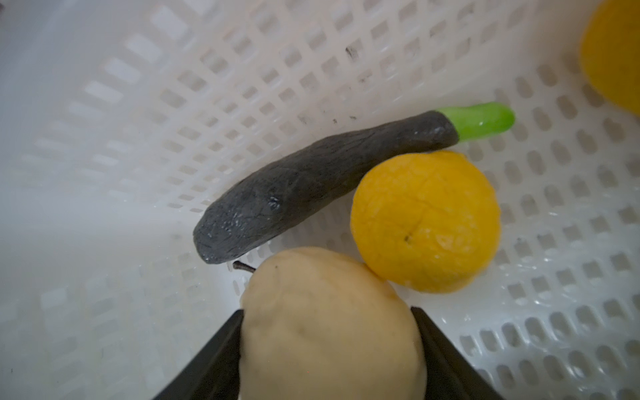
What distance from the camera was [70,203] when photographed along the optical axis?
104 mm

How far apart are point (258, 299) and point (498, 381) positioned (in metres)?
0.119

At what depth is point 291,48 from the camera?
3.08 inches

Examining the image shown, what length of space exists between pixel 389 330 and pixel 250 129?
0.096 m

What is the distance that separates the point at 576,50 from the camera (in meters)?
0.093

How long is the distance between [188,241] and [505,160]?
7.51 inches

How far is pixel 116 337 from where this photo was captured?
11.1 cm

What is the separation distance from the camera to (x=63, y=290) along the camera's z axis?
0.103 meters

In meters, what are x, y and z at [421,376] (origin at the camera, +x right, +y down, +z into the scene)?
(0.029, 0.054, 0.070)

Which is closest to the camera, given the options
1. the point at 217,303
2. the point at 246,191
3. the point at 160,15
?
the point at 160,15

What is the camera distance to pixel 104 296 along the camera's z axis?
113 mm

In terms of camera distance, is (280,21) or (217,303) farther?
(217,303)

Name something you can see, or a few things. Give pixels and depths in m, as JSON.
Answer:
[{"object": "yellow-orange fruit", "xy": [425, 222], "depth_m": 0.070}]

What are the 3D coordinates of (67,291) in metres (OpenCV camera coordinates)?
(-0.122, 0.042, 0.104)

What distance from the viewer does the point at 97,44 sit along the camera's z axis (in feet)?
0.199

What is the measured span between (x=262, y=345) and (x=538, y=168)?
5.24 inches

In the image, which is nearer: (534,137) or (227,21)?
(227,21)

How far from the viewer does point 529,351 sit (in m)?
0.103
